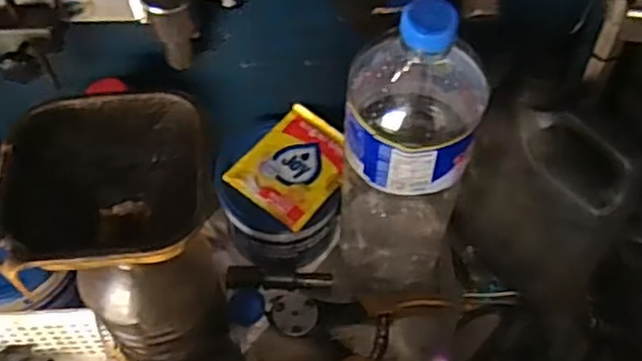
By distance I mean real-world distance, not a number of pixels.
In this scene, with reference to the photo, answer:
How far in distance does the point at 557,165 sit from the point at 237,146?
0.841ft

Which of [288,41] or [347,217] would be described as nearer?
[288,41]

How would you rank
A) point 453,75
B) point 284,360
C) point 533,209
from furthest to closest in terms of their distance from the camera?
point 284,360, point 533,209, point 453,75

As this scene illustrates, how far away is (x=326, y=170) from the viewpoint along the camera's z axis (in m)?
0.571

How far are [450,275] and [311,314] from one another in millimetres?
127

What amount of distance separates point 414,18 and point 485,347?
0.328 meters

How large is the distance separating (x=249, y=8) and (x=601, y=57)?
26.0 centimetres

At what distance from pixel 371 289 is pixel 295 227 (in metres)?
0.116

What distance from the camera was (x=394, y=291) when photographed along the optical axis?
61.3cm

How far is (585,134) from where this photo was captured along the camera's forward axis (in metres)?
0.477

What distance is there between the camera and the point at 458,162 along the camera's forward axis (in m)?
0.444

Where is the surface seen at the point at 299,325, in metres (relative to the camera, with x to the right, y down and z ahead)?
(-0.018, 0.123, 0.595)

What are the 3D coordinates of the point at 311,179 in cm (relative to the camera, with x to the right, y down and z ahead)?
(-0.8, 0.0, 56.9)

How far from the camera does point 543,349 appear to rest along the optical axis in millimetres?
593

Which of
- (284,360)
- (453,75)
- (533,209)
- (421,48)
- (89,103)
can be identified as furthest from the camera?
(284,360)

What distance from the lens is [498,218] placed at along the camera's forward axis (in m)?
0.584

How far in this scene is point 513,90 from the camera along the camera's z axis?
1.711ft

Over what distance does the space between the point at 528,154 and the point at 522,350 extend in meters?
0.189

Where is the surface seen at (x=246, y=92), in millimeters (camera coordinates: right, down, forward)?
(-61, -72, 567)

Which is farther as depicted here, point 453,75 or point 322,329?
point 322,329

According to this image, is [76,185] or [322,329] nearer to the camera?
[76,185]

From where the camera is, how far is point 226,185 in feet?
1.861

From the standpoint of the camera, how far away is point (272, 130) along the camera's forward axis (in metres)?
0.594
